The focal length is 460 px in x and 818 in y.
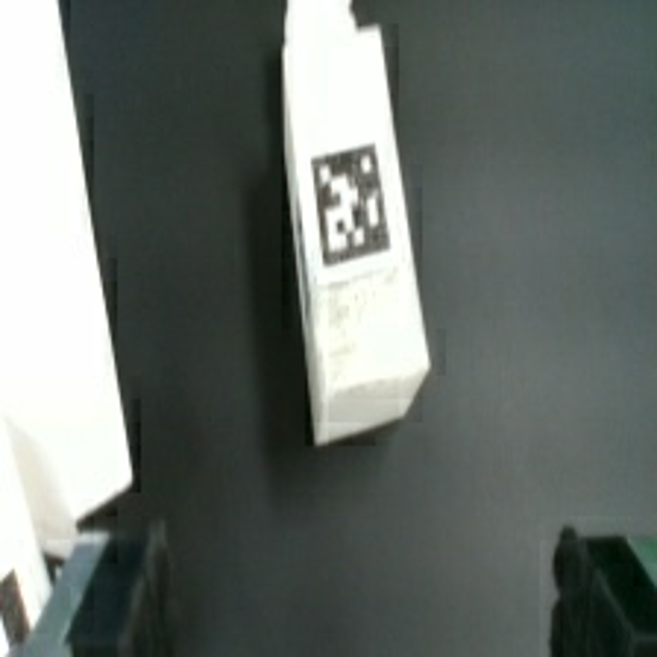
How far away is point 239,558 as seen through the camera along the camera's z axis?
13.7 cm

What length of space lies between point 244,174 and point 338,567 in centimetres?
8.2

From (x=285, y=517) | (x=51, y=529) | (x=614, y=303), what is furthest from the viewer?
(x=614, y=303)

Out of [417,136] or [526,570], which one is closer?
[526,570]

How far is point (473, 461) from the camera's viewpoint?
14.9 centimetres

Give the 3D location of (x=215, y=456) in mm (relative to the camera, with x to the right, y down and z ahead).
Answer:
(-36, 23, 143)

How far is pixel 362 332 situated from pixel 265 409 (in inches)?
1.60

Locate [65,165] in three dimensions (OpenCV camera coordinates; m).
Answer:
(-0.090, -0.030, 0.157)

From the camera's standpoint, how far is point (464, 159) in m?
0.173

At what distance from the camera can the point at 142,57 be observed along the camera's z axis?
171 millimetres

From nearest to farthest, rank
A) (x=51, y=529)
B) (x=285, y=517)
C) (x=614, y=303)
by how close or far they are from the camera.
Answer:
(x=51, y=529) < (x=285, y=517) < (x=614, y=303)

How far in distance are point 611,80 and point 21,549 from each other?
0.713 ft

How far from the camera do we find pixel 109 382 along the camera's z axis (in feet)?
0.469

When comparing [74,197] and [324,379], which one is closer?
[324,379]

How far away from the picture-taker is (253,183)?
6.45 inches

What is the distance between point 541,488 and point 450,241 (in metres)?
0.055

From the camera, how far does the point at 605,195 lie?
17.5 centimetres

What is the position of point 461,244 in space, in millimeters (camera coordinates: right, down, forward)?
(46, -16, 166)

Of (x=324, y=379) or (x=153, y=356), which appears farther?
(x=153, y=356)

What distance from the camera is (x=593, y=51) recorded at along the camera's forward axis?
0.189 m

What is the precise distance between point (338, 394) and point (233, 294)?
0.167 ft

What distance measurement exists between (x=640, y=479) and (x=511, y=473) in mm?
44

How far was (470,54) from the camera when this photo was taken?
18.4 cm
